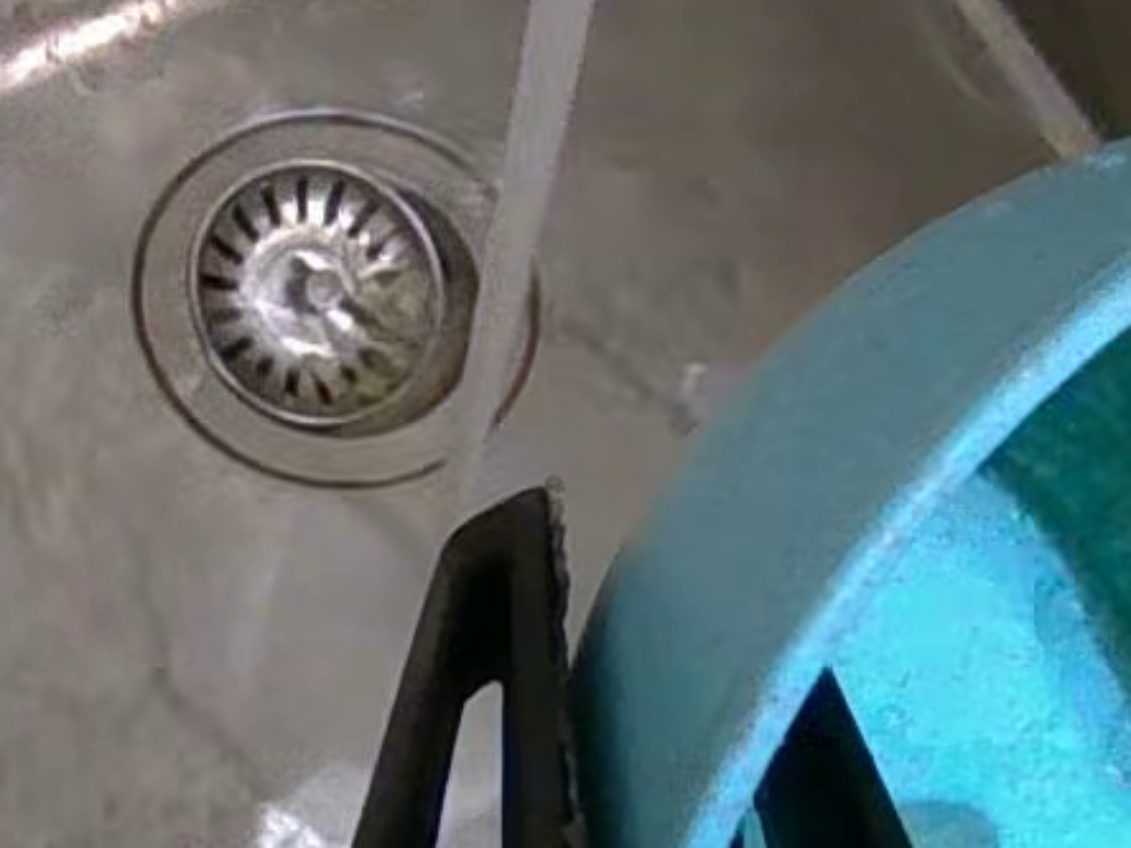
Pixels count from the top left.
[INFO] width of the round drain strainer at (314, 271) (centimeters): 7.1
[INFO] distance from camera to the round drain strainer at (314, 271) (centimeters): 47.1
